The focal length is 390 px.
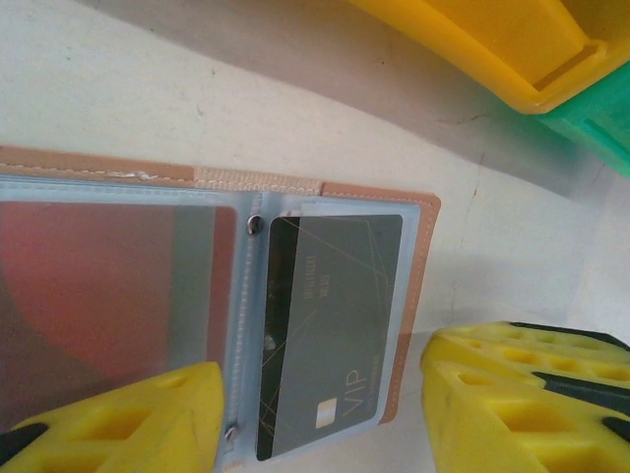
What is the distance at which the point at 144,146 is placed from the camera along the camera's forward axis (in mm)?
98

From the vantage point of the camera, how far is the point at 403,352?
171mm

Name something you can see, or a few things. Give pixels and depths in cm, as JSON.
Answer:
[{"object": "red card", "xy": [99, 286], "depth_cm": 8.8}, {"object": "dark grey credit card", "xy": [330, 326], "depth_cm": 13.4}]

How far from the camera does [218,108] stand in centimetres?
10.7

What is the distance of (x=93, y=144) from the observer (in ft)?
0.302

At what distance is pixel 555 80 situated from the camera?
12.6cm

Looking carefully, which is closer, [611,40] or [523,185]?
[611,40]

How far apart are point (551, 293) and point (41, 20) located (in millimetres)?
289

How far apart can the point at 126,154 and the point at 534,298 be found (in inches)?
9.55

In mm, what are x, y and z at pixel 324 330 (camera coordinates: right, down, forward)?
(3, 32, 133)

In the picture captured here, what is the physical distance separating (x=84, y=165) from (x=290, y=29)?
6.8 centimetres

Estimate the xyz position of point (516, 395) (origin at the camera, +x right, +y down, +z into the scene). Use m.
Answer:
(0.038, 0.030, 0.072)

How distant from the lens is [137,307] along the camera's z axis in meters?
0.095

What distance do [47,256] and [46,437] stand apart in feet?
0.121

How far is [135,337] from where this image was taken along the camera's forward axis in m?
0.096

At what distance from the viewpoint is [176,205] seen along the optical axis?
3.76 inches

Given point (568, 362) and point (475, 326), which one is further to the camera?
point (475, 326)

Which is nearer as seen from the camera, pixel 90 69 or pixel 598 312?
pixel 90 69
